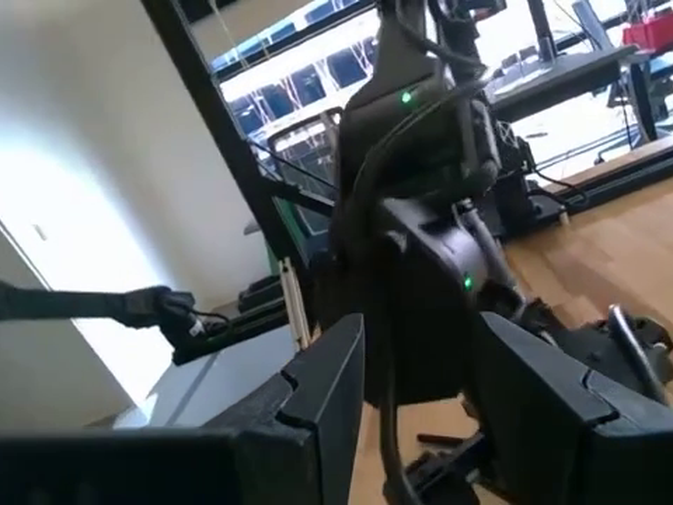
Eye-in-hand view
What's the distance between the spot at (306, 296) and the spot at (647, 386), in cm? 61
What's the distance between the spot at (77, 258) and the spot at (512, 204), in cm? 283
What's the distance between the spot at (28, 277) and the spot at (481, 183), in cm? 293
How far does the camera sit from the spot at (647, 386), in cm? 17
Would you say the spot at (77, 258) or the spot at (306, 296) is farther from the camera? spot at (77, 258)
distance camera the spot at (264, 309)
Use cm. 82
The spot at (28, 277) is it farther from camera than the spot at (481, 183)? yes
